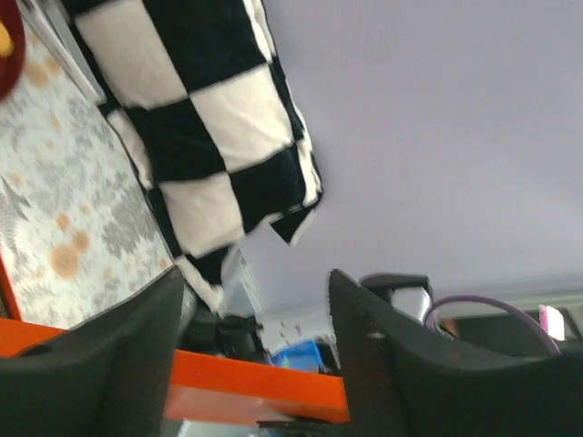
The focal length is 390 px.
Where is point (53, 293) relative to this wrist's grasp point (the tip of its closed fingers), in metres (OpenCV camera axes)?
(-0.295, 0.077, 0.332)

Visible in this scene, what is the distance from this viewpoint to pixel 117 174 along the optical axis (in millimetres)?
638

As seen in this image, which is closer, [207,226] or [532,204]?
[207,226]

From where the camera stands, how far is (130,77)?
1.955ft

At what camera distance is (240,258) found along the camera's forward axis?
1006 mm

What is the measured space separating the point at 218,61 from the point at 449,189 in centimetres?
54.8

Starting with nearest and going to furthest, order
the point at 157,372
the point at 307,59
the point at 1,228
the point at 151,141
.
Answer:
the point at 157,372 → the point at 1,228 → the point at 151,141 → the point at 307,59

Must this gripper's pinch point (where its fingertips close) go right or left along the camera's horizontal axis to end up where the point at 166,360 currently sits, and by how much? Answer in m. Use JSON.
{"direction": "left", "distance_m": 0.024}

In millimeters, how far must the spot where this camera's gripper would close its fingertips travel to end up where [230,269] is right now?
819

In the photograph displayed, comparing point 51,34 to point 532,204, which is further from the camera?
point 532,204

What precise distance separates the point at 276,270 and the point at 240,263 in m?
0.100

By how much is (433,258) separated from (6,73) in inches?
34.90

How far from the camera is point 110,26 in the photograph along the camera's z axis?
550mm

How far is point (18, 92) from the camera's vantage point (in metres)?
0.489

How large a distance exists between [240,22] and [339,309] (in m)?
0.607

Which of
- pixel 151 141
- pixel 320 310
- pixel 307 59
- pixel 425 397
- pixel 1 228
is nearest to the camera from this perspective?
pixel 425 397

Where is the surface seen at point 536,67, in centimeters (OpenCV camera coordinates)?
(43.4, -26.8, 72.5)

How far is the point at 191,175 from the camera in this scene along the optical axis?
67.4 centimetres

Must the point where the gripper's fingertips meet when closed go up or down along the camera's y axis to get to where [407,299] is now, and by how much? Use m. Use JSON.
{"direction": "down", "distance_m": 0.112}

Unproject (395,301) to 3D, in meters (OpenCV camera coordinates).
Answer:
(0.169, 0.137, 0.653)

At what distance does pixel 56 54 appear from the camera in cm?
56.2

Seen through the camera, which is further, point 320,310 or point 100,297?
point 320,310

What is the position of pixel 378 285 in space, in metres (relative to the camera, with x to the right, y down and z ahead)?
(0.151, 0.118, 0.701)

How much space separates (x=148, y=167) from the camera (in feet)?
2.264

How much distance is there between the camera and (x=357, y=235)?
3.094 ft

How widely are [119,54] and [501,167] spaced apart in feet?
2.426

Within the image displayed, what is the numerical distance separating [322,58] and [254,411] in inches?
26.71
